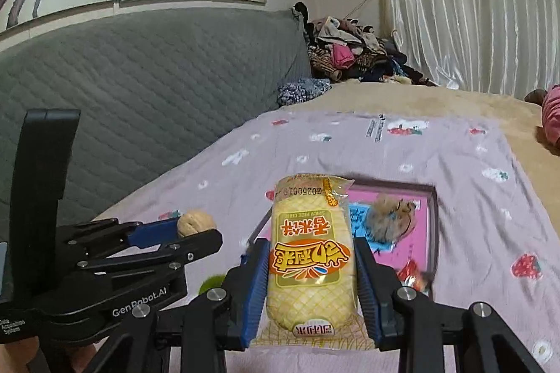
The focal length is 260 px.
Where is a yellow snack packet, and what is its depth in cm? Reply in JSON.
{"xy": [311, 298], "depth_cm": 9.3}
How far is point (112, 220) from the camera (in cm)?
16.3
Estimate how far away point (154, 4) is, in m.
0.797
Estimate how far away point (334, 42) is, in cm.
177.6
